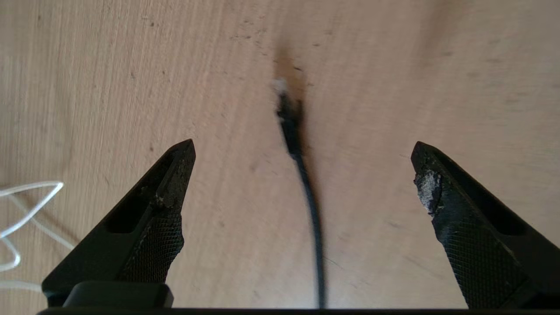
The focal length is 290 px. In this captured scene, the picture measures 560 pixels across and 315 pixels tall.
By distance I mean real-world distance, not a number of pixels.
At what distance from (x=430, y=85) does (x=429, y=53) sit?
0.056 feet

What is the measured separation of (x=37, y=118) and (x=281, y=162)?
0.195 meters

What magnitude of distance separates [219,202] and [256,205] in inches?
1.07

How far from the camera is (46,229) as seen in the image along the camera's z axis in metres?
0.247

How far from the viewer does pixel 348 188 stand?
18.0cm

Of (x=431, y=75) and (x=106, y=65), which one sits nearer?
(x=431, y=75)

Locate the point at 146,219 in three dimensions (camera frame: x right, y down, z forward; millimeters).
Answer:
(-36, 16, 76)

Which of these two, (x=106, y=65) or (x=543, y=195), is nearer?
(x=543, y=195)

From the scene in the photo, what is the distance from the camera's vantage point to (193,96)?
0.187m

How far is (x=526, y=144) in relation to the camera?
0.496 ft

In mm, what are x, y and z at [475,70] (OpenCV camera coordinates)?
(102, -47, 148)

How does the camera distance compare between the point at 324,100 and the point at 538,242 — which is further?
the point at 324,100

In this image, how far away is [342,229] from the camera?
0.617ft

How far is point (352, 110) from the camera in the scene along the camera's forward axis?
0.168m

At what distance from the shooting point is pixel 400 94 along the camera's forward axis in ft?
0.524

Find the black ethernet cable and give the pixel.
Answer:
(306,188)

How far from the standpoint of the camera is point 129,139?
0.206m

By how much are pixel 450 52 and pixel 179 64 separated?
0.159 m
